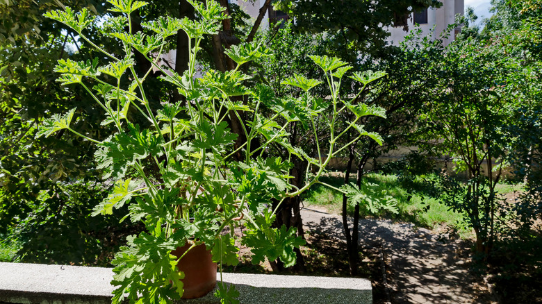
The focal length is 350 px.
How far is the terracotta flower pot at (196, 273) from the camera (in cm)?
149.9
